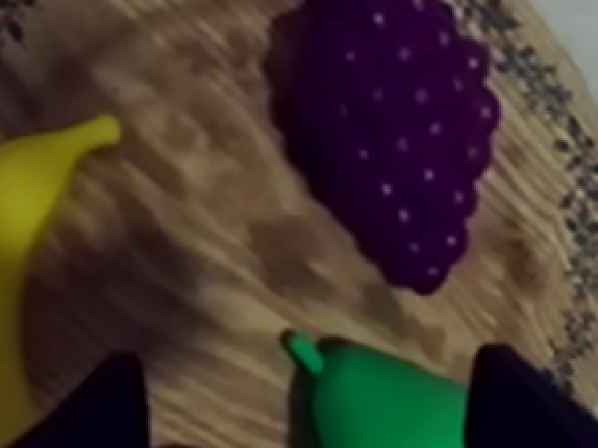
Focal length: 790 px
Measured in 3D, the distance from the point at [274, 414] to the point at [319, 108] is 4.8in.
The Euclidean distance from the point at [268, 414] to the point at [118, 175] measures 4.4in.
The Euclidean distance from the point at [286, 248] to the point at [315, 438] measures 3.1in.
